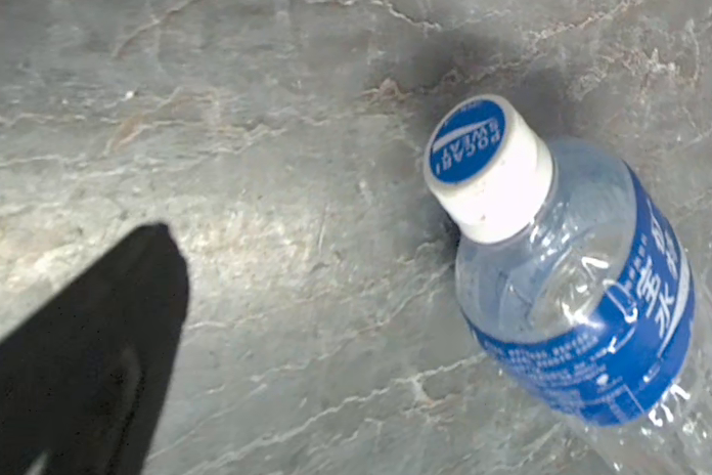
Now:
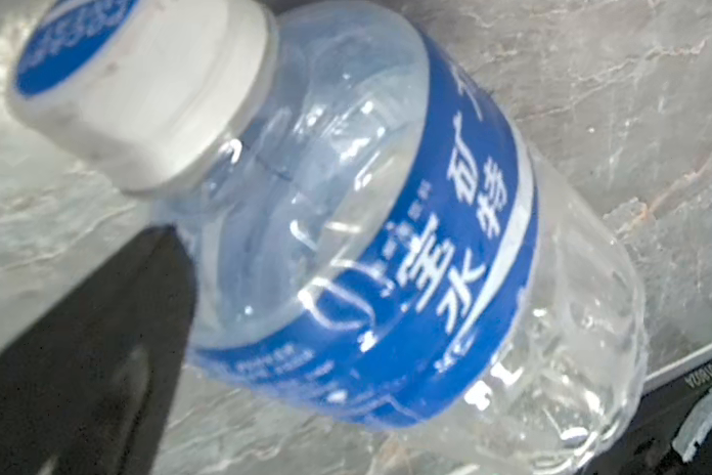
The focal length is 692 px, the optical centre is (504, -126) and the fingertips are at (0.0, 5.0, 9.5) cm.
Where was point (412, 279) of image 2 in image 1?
[643, 296]
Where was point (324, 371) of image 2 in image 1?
[600, 355]
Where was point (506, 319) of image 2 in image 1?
[687, 341]
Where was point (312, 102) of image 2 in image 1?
[574, 194]
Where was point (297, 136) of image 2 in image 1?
[567, 218]
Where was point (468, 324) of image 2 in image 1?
[669, 333]
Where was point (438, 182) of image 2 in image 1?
[648, 239]
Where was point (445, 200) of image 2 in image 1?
[653, 250]
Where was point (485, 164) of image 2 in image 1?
[664, 234]
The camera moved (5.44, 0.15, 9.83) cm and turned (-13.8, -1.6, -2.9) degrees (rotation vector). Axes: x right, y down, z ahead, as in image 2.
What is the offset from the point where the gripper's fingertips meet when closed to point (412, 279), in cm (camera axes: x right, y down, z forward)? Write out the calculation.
In image 1: (643, 296)
Lens distortion: small
Corrected for the turn = (643, 296) rotated by (13.8, 1.6, 2.9) degrees = (632, 101)
Disparity in x = 632 − 412 = 220 px
Pixels from centre = 632 − 504 = 128 px
Depth = (focal length × move right − pixels from centre × move ahead) / disparity = (692 × 5.44 − 128 × 9.83) / 220 = (3764.48 − 1258.24) / 220 = 2506.24 / 220 = 11.4 cm
Right of the camera ≈ -1.5 cm
Down from the camera ≈ 6.3 cm
Offset = (right, down, depth) − fingertips = (-1.5, 6.3, 11.4) − (0.0, 5.0, 9.5) = (-1.5, 1.3, 1.9) cm
Would the fingertips close on that exact spot? no
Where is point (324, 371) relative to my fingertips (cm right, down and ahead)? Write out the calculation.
In image 1: (600, 355)
Lens distortion: small
Corrected for the turn = (600, 355) rotated by (13.8, 1.6, 2.9) degrees = (589, 145)
Disparity in x = 589 − 324 = 265 px
Pixels from centre = 589 − 504 = 85 px
Depth = (focal length × move right − pixels from centre × move ahead) / disparity = (692 × 5.44 − 85 × 9.83) / 265 = (3764.48 − 835.55) / 265 = 2928.93 / 265 = 11.1 cm
Right of the camera ≈ -2.9 cm
Down from the camera ≈ 7.5 cm
Offset = (right, down, depth) − fingertips = (-2.9, 7.5, 11.1) − (0.0, 5.0, 9.5) = (-2.9, 2.5, 1.6) cm
Would the fingertips close on that exact spot? no
